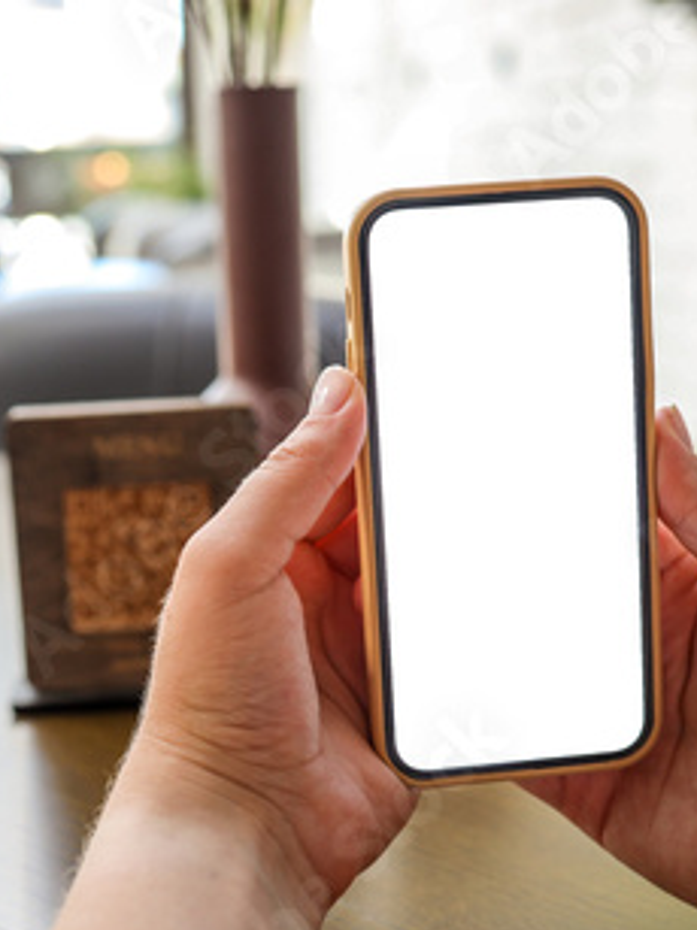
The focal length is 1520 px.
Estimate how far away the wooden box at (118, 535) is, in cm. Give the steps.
Edges: (128, 401), (128, 702)
Physical size: about 16.5 cm
Size in pixels = 702 - 401 = 301 px
Depth = focal length * physical size / size in pixels = 1520 * 16.5 / 301 = 83.3 cm
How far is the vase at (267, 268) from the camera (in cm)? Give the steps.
Edges: (262, 85), (262, 453)
Physical size: about 21.9 cm
Size in pixels = 453 - 85 = 368 px
Depth = focal length * physical size / size in pixels = 1520 * 21.9 / 368 = 90.5 cm
